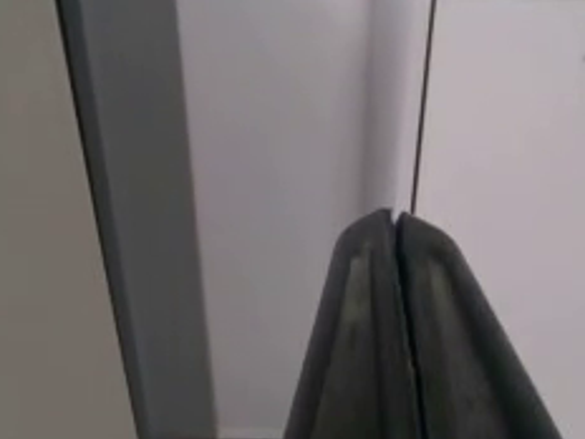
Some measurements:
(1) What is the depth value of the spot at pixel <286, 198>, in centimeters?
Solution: I'd say 79.0 cm.
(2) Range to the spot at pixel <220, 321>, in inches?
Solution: About 34.6 in.
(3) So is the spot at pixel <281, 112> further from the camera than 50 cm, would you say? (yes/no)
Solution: Yes.
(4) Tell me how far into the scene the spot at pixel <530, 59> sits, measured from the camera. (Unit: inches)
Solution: That's 18.4 in.
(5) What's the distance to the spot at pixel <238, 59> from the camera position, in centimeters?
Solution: Depth: 74.7 cm.
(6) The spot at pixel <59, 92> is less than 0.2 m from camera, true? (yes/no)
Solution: No.
